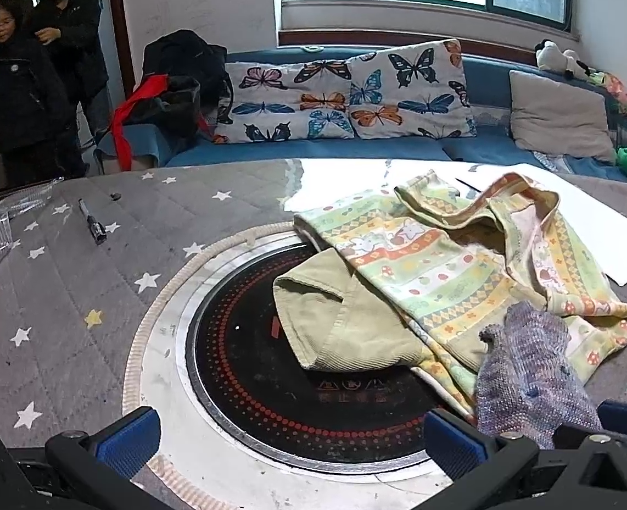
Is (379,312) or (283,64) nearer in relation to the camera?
(379,312)

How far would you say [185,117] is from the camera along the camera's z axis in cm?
141.4

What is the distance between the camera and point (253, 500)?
0.601 feet

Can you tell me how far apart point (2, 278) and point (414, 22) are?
2.59 metres

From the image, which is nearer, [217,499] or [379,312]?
[217,499]

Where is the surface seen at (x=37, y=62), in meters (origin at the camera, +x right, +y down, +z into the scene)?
(-0.853, -0.653, 0.975)

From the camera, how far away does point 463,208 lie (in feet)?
1.22

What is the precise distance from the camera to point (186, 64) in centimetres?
160.3

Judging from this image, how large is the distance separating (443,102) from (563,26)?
1659 mm

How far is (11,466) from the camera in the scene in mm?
60

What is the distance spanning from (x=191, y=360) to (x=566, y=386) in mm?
244

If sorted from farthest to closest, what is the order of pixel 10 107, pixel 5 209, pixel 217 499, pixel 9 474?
1. pixel 10 107
2. pixel 5 209
3. pixel 217 499
4. pixel 9 474

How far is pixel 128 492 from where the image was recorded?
0.201 feet

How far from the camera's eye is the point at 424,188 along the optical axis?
16.56 inches

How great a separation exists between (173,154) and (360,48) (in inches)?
40.22

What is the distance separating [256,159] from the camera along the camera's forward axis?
1.46 meters

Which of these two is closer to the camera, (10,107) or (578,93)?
(10,107)

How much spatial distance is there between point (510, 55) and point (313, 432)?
97.16 inches

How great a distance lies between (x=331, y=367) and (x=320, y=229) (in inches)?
6.00

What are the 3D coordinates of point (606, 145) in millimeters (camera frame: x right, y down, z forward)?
(1449, -596, 1599)

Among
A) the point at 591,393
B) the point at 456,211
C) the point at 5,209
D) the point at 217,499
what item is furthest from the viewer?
the point at 5,209

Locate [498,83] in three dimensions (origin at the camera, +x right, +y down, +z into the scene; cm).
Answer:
(91.1, -87.0, 175.1)

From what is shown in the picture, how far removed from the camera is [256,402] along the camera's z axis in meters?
0.24
